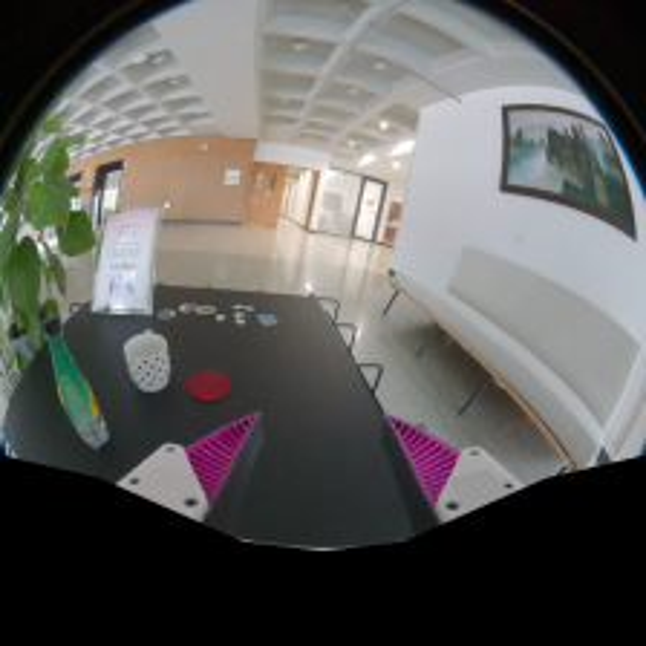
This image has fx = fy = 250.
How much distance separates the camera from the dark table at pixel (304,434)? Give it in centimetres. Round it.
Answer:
about 39 cm
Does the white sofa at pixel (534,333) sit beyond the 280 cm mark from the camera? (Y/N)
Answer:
N
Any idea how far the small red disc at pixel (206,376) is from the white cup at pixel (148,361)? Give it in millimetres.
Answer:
about 136 mm
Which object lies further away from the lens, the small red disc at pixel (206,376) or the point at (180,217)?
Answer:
the point at (180,217)
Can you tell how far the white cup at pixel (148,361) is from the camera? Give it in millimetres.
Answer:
about 346 mm
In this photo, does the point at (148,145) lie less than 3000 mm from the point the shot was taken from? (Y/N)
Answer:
N
